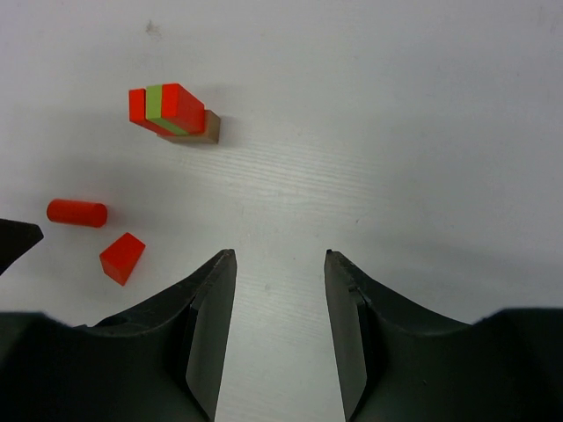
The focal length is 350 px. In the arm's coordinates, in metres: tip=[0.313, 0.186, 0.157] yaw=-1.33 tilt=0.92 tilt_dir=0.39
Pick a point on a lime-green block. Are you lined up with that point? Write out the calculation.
Lime-green block: pixel (153, 112)
Going straight down, the gripper lands at: (316, 241)
Error right in the picture ≈ -0.110 m
Error up in the picture ≈ 0.098 m
Picture right, in the arm's axes = (cos(yaw), sin(yaw)) = (cos(-1.33), sin(-1.33)) = (0.238, -0.971)
Picture up, in the arm's axes = (-sin(yaw), cos(yaw)) = (0.971, 0.238)
Move = error right × picture right + error up × picture up = -0.110 × (0.238, -0.971) + 0.098 × (0.971, 0.238) = (0.069, 0.130) m
New position = tip + move = (0.313, 0.186) + (0.069, 0.130) = (0.382, 0.316) m
Length of the move = √(0.069² + 0.130²) = 0.147 m
Lined up (within 0.02 m)? 0.147 ≥ 0.02, so no
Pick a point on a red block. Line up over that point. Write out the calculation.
Red block: pixel (120, 258)
Going straight down, the gripper lands at: (316, 241)
Error right in the picture ≈ -0.179 m
Error up in the picture ≈ -0.016 m
Picture right, in the arm's axes = (cos(yaw), sin(yaw)) = (cos(-1.33), sin(-1.33)) = (0.238, -0.971)
Picture up, in the arm's axes = (-sin(yaw), cos(yaw)) = (0.971, 0.238)
Move = error right × picture right + error up × picture up = -0.179 × (0.238, -0.971) + (-0.016) × (0.971, 0.238) = (-0.058, 0.170) m
New position = tip + move = (0.313, 0.186) + (-0.058, 0.170) = (0.255, 0.356) m
Length of the move = √((-0.058)² + 0.170²) = 0.180 m
Lined up before the move (within 0.02 m)? 0.180 ≥ 0.02, so no
